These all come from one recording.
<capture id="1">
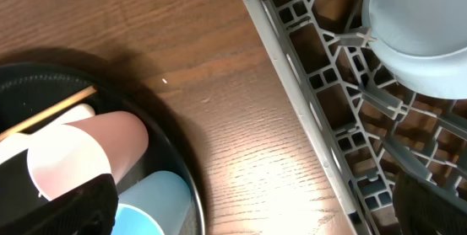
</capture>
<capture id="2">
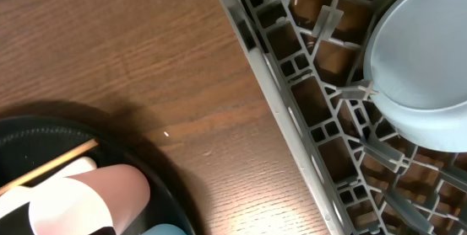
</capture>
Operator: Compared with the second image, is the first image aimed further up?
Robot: No
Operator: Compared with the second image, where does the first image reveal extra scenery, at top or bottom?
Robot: Bottom
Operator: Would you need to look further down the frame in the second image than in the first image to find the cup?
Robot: Yes
